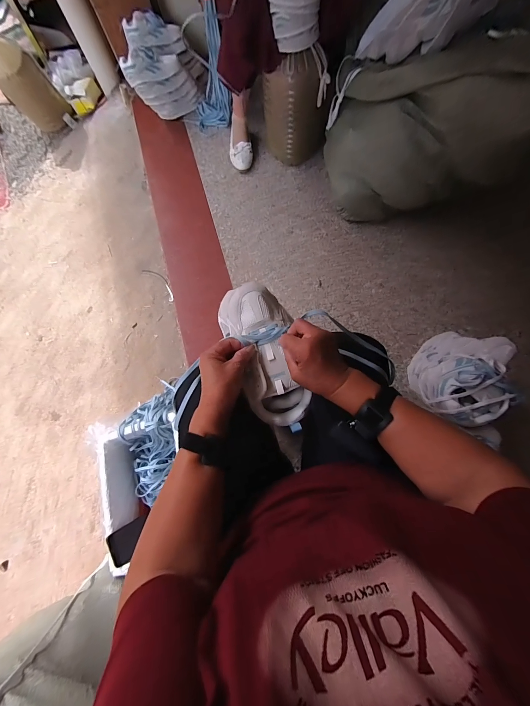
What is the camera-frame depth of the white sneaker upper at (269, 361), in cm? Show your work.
Edge pixels: (241, 285), (295, 424)
Actual span parallel to the image plane ≈ 25.2 cm
Span in pixels = √((295 - 241)² + (424 - 285)²) = 149 px
Focal length ≈ 280 px
Depth = focal length × actual span / span in pixels = 280 × 25.2 / 149 = 47.4 cm
